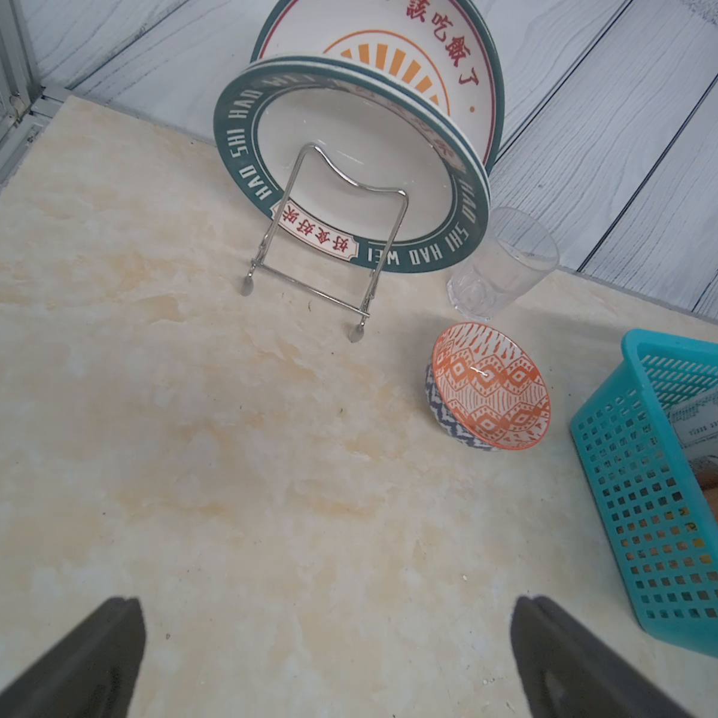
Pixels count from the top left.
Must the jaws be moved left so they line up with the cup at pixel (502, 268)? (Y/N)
N.
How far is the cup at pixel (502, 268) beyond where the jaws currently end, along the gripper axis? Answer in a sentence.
The remaining forward travel before the fingers are even with the cup at pixel (502, 268) is 32.7 centimetres.
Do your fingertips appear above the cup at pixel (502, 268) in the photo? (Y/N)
N.
